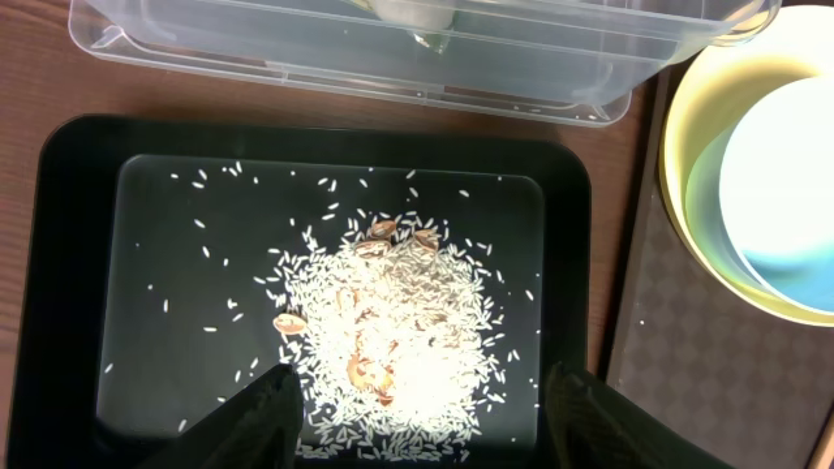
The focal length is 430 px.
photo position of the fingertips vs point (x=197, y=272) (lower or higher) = lower
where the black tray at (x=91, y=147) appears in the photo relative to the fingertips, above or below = above
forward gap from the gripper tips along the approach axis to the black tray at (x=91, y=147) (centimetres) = 14
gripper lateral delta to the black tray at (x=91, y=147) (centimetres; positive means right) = -17
